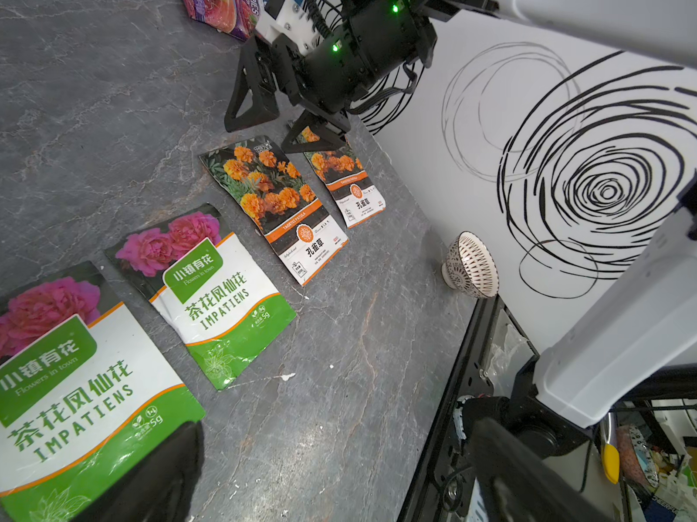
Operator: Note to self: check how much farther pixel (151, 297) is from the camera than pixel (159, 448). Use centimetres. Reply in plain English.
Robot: Estimated 16.3 cm.
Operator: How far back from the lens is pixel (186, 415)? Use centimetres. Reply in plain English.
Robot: Maybe 22.3 cm.
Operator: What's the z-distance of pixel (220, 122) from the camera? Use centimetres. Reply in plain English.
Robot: 35.2 cm, roughly.
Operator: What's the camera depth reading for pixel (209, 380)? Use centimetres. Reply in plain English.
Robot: It's 24.5 cm away.
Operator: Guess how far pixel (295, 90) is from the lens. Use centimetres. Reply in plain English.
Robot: Around 26.8 cm.
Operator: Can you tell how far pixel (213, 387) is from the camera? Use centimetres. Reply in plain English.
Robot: About 24.6 cm.
